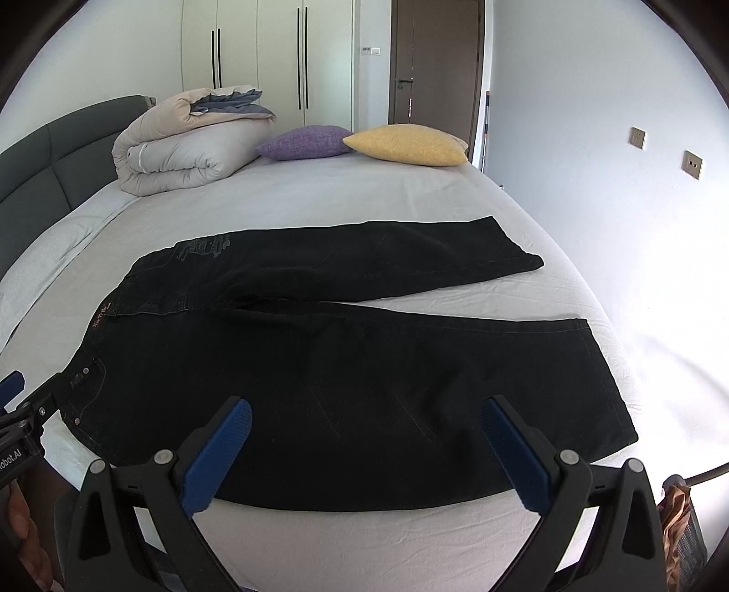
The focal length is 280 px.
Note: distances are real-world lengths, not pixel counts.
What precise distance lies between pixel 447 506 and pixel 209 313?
33.6cm

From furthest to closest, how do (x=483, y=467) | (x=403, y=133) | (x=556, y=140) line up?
(x=556, y=140) > (x=403, y=133) > (x=483, y=467)

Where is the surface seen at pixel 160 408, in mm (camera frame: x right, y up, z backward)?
(-213, -99, -223)

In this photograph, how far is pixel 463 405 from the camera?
0.234 metres

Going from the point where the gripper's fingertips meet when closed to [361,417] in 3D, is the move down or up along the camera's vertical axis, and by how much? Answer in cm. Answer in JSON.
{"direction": "down", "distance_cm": 5.3}

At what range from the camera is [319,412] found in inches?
9.20

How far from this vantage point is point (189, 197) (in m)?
0.775

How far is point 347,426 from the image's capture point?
0.735ft

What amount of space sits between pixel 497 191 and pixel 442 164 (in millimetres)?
257

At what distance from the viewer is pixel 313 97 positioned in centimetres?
191.3

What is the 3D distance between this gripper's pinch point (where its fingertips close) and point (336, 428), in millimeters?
115

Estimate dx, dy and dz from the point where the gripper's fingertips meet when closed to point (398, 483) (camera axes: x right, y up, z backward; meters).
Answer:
(0.025, -0.095, -0.058)

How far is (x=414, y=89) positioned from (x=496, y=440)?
3.179 metres

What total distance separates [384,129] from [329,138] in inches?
8.84

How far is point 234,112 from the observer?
87.0 centimetres

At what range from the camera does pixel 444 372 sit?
10.27 inches

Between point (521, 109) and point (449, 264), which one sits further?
point (521, 109)

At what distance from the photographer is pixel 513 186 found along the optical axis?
6.599ft

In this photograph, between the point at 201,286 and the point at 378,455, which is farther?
the point at 201,286

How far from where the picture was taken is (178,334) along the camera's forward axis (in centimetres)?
29.6

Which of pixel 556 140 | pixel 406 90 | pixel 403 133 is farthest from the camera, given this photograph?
pixel 406 90

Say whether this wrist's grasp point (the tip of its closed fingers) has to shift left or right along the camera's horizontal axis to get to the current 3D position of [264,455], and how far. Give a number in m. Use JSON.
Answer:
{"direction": "left", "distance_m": 0.086}

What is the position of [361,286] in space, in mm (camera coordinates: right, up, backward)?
(-5, 34, -347)

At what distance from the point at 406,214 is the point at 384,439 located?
484 millimetres

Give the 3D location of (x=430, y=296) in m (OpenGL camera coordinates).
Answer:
(0.082, 0.021, -0.348)

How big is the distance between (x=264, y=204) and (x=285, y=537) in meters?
0.694
